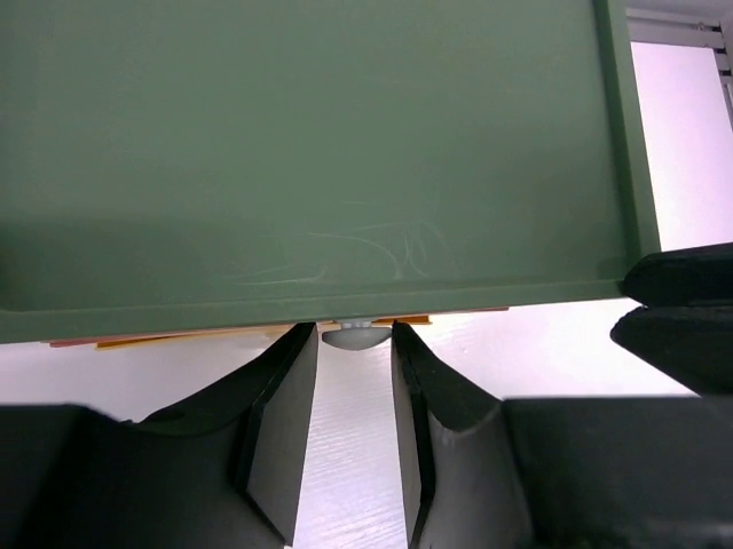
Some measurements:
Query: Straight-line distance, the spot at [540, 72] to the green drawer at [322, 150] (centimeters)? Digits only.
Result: 7.3
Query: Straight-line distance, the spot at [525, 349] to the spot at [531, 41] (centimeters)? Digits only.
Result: 29.4
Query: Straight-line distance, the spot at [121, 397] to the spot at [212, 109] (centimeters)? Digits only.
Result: 23.6
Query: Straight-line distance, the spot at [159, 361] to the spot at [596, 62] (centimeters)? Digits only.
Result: 27.8
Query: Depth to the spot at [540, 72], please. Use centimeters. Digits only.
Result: 13.1
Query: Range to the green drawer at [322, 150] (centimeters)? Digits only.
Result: 10.7
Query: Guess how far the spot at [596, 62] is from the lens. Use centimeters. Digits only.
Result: 14.0
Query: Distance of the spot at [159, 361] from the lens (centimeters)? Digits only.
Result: 28.3
